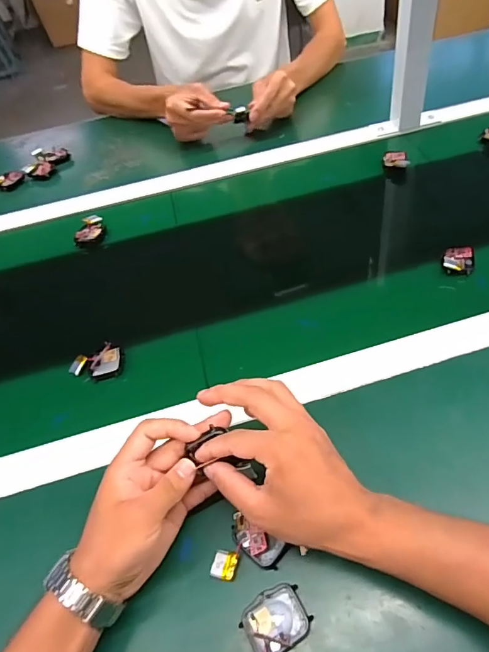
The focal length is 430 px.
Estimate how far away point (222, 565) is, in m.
0.340
